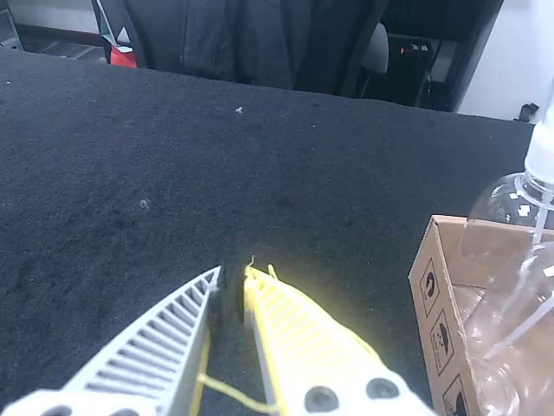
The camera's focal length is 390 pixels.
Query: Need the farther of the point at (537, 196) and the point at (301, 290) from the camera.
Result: the point at (301, 290)
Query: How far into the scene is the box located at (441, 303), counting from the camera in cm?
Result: about 18.9 centimeters
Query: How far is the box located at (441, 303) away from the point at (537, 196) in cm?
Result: about 6.3 centimeters
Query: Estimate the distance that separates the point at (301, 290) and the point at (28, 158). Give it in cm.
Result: about 23.7 centimeters
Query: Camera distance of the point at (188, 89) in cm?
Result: about 39.1 centimeters
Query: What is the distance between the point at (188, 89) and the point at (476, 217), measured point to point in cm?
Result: about 29.2 centimeters
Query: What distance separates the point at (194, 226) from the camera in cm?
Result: about 26.2 centimeters
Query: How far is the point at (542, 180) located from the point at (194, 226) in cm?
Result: about 19.1 centimeters
